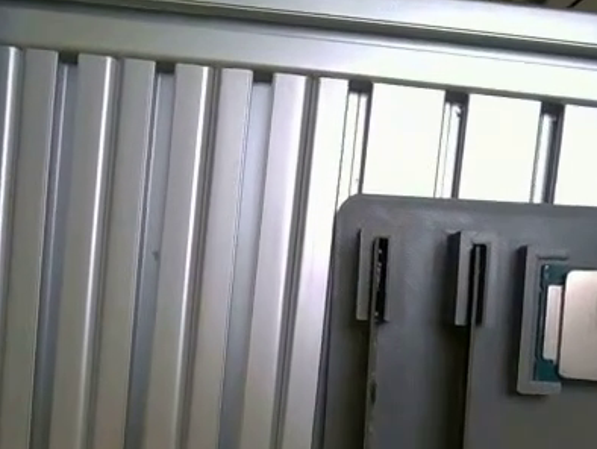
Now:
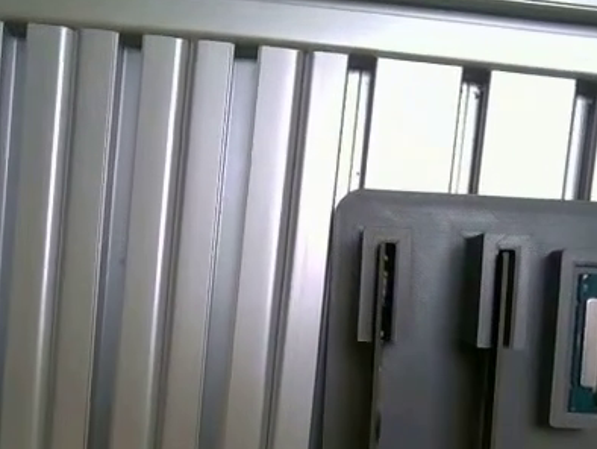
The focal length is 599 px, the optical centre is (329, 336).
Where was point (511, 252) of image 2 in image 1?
[483, 246]
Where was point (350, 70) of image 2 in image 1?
[351, 93]
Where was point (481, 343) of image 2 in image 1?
[458, 321]
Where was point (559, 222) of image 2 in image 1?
[525, 221]
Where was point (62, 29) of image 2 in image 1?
[108, 59]
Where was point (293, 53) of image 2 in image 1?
[302, 79]
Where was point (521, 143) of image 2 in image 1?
[495, 155]
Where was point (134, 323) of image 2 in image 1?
[167, 308]
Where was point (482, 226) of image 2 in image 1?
[461, 225]
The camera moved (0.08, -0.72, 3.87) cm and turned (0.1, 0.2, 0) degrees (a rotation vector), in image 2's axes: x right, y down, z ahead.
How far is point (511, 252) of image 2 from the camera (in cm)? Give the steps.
In image 1: (483, 246)
Lens distortion: small
Without the rotation = (483, 246) rotated by (-0.1, -0.2, 0) degrees = (481, 247)
Disparity in x = 481 - 511 = -30 px
Pixels from centre = 481 - 329 = 152 px
Depth = (focal length · move right - pixels from centre · move ahead) / disparity = (599 · 0.08 - 152 · 3.87) / (-30) = (47.92 - 588.24) / (-30) = -540.32 / (-30) = 18.0 cm
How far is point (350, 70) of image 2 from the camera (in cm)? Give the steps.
In image 1: (351, 93)
Lens distortion: small
Without the rotation = (351, 93) rotated by (-0.1, -0.2, 0) degrees = (349, 94)
Disparity in y = 94 - 70 = 24 px
Pixels from centre = 94 - 336 = -242 px
Depth = (focal length · move down - pixels from centre · move ahead) / disparity = (599 · (-0.72) - (-242) · 3.87) / 24 = (-431.28 - (-936.54)) / 24 = 505.26 / 24 = 21.1 cm
